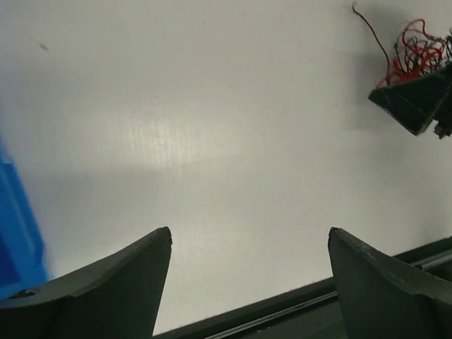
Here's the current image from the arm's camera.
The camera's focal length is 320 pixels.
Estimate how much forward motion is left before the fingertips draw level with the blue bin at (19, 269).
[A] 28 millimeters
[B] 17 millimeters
B

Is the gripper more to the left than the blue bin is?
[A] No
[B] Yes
A

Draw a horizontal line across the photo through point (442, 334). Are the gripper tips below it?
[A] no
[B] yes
A

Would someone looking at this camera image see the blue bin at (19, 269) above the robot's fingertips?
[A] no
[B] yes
A

